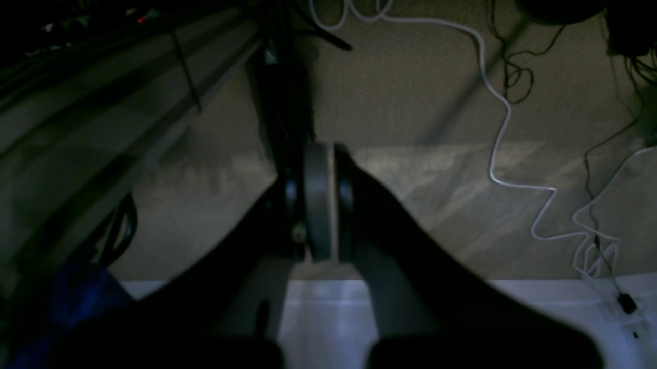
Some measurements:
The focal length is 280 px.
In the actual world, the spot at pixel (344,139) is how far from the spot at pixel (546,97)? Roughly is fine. 50 centimeters
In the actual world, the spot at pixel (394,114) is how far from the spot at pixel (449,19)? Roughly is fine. 23 centimeters
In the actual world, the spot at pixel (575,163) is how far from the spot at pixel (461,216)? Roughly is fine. 34 centimeters
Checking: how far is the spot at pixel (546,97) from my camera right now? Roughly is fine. 68 centimeters
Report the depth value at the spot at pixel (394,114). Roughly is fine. 71 centimeters
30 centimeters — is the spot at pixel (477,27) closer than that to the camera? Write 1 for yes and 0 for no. 0
